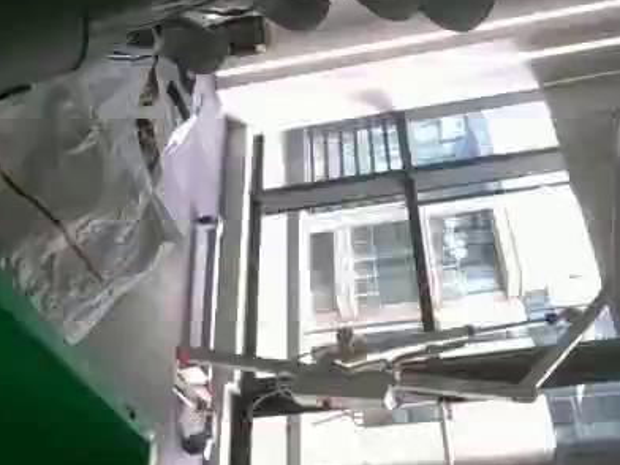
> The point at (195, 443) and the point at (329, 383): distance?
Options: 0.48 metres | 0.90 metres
0.90 metres
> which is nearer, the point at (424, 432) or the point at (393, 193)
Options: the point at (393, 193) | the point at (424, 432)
the point at (424, 432)
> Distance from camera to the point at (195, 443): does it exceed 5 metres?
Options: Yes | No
No
